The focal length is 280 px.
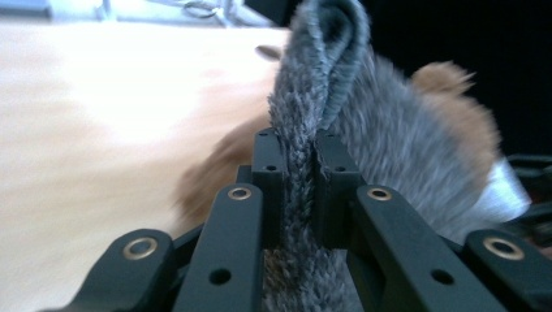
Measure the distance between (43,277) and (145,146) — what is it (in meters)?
0.13

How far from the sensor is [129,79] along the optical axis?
1.059 ft

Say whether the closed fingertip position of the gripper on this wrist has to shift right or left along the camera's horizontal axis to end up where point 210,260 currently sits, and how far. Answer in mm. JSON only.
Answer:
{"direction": "left", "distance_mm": 17}

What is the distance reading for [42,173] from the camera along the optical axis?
21.7cm

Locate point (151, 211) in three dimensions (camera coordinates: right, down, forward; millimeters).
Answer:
(-98, 43, 222)

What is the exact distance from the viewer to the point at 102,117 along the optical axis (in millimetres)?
273

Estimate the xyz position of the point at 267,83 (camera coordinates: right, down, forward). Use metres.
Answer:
(-0.012, -0.104, 0.406)

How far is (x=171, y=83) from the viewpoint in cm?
34.0

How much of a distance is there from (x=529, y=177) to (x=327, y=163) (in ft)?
0.95

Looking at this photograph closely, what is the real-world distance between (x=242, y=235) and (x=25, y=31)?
1.388 feet

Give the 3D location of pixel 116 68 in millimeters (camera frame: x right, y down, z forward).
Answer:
(-188, -104, 330)

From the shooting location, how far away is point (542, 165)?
0.26 metres

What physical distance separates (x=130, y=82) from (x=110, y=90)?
0.084 feet

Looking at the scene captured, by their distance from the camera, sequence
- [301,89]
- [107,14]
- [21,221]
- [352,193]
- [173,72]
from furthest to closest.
[107,14] > [173,72] > [21,221] > [301,89] > [352,193]

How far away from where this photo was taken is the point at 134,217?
0.704ft

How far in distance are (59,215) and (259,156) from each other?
0.620 ft

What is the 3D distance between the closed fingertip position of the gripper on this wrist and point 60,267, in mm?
176

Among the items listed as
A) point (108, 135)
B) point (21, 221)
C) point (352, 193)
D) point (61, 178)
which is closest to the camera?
point (352, 193)

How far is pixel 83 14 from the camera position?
1.51 metres

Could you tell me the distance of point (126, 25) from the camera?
404 mm

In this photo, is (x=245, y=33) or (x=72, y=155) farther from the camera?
(x=245, y=33)

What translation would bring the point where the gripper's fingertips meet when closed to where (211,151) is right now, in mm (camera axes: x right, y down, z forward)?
(-70, 0, 177)

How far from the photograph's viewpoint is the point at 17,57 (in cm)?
29.5

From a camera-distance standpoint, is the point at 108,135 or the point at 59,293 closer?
the point at 59,293

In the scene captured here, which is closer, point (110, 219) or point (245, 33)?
point (110, 219)

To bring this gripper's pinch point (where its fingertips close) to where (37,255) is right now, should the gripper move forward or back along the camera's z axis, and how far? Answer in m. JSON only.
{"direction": "forward", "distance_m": 0.071}

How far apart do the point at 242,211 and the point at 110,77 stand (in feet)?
1.06
